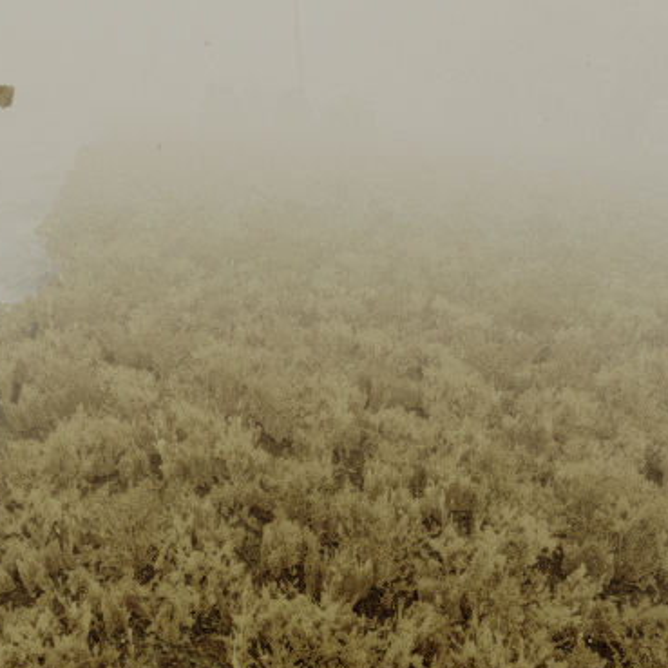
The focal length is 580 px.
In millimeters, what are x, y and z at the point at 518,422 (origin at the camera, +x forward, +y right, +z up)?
(6016, 1871, -939)

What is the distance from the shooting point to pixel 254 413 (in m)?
5.68

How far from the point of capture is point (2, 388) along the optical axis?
5929 millimetres

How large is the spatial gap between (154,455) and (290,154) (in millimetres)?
22625

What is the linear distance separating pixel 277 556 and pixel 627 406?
404 centimetres

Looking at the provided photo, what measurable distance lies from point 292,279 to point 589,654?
22.6 feet

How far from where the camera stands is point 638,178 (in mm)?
28395

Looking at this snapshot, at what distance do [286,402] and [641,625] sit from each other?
128 inches

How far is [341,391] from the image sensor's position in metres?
5.55

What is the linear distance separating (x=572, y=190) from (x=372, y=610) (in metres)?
20.7

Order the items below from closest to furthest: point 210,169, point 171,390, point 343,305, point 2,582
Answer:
point 2,582, point 171,390, point 343,305, point 210,169

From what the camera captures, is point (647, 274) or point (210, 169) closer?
point (647, 274)

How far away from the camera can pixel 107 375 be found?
18.1 feet

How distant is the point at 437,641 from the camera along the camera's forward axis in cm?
329

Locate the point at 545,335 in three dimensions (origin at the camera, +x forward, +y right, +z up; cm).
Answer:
(812, 282, -8)

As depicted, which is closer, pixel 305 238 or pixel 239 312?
pixel 239 312

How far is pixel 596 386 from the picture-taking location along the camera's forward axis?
6619 mm

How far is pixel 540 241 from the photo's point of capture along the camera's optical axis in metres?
12.3

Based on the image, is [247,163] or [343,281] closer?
[343,281]

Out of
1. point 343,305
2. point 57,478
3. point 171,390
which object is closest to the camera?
point 57,478

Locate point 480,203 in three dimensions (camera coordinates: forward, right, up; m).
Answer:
(16.93, 3.94, 3.44)

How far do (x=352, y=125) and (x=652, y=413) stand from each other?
34914 mm
